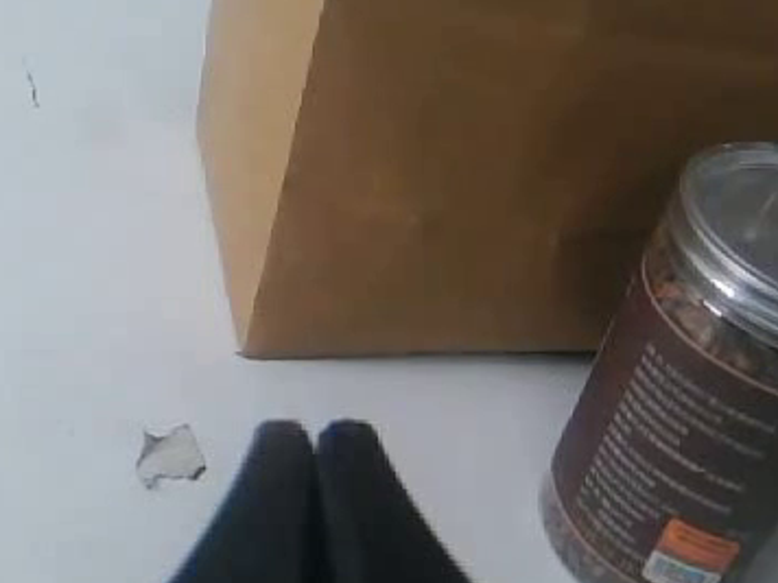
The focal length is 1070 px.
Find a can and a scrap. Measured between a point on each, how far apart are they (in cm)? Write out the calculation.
Can: at (761, 381), depth: about 25.2 cm
Scrap: at (173, 455), depth: about 32.5 cm
Offset in the image plane: about 14.9 cm
Depth offset = 32.5 - 25.2 = 7.3 cm
Straight-line distance = sqrt(offset in the image plane^2 + depth offset^2) = sqrt(14.9^2 + 7.3^2) = 16.6 cm
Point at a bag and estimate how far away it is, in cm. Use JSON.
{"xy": [586, 25], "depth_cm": 29.2}
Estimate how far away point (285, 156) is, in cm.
31.2
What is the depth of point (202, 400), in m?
0.346
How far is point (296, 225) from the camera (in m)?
0.324
